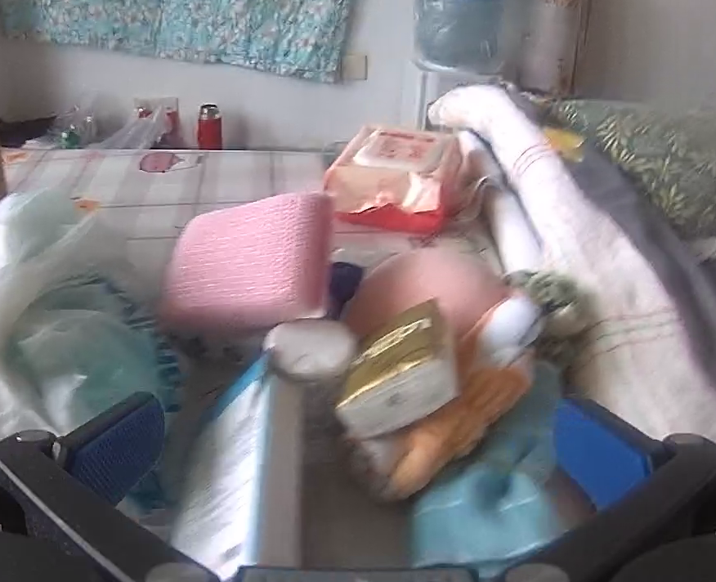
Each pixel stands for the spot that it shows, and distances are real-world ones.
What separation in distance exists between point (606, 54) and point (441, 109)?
1502mm

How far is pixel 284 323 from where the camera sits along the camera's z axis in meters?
0.331

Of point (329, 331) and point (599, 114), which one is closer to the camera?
point (329, 331)

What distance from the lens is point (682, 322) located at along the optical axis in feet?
1.166

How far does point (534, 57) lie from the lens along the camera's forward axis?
5.881ft

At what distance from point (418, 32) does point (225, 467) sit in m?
1.722

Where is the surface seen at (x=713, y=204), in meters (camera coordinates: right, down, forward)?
(0.331, -0.077, 0.501)

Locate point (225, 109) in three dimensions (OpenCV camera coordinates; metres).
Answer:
(-0.449, -0.611, 1.980)

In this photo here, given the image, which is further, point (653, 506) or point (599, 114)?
point (599, 114)

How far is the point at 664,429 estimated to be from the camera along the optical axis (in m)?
0.290

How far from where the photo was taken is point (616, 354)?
1.139ft

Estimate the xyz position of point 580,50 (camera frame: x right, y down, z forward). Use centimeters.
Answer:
(74.3, -79.3, 183.8)

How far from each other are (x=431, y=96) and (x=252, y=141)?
0.652 meters

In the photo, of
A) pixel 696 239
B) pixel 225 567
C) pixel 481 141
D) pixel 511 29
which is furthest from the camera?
pixel 511 29

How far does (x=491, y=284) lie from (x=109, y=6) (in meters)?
1.863

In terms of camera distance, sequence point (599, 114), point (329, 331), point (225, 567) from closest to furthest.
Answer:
point (225, 567), point (329, 331), point (599, 114)

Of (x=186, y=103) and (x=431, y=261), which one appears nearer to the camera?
(x=431, y=261)

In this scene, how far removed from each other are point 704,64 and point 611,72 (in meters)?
0.410

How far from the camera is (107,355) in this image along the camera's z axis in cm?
28.1

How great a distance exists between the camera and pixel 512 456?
0.297m

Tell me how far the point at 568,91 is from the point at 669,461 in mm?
2000

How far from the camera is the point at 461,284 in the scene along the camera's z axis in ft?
1.156

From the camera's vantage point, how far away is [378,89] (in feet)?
6.490
